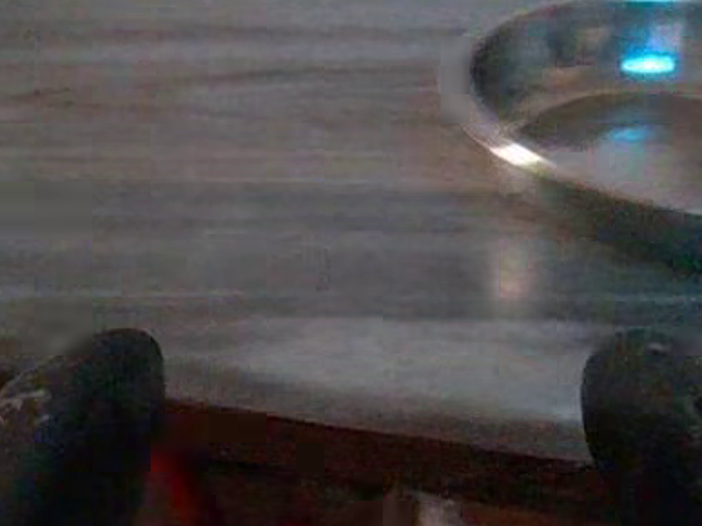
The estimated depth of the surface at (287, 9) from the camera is 13.7 inches.
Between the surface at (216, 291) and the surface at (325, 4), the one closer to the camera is the surface at (216, 291).
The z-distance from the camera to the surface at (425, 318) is 7.5 inches.
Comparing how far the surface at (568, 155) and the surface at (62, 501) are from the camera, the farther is the surface at (568, 155).
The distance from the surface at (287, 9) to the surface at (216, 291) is 7.5 inches.
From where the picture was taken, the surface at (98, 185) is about 9.6 inches away.
